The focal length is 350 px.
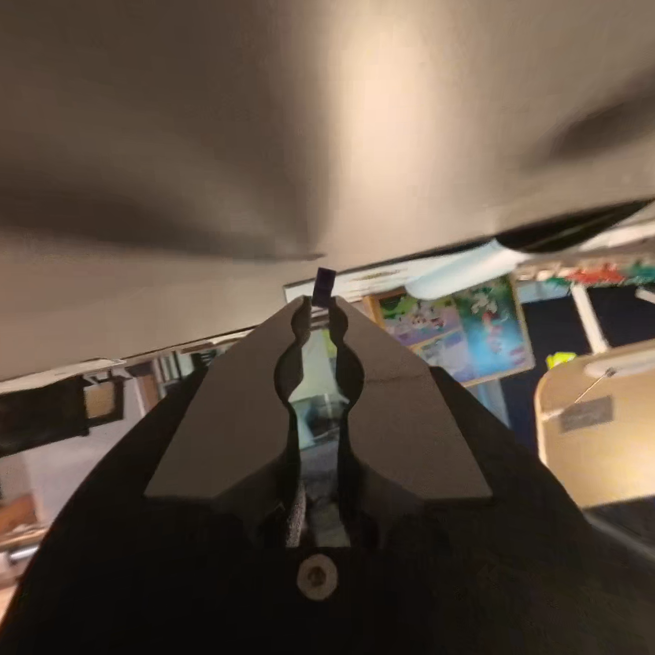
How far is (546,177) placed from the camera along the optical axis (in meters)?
0.12

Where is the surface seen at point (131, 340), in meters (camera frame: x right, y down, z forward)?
(-0.152, 0.010, 0.271)

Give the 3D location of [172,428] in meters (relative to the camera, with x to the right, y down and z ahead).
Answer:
(-0.034, 0.022, 0.077)

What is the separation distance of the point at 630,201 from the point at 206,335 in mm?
391

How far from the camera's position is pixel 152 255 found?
91 mm

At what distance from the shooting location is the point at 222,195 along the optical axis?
6.8cm

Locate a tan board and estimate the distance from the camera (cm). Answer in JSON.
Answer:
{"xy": [639, 425], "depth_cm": 48.8}

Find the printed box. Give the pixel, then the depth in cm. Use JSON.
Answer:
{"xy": [461, 329], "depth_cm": 45.0}

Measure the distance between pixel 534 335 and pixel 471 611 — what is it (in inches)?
86.58

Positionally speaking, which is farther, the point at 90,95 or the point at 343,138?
the point at 343,138

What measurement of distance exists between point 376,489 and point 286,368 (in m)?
0.04

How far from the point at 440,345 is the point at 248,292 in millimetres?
316

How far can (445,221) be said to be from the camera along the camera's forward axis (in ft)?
0.47

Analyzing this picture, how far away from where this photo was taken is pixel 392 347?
10.4 centimetres

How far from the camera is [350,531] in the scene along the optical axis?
275.9 centimetres

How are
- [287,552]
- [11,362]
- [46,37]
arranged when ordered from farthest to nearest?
[11,362] > [287,552] > [46,37]

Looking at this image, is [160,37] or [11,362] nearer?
[160,37]

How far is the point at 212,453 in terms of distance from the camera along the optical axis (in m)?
0.07

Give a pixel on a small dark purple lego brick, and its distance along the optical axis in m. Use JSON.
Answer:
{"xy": [323, 281], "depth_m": 0.139}

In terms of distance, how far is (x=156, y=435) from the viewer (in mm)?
76
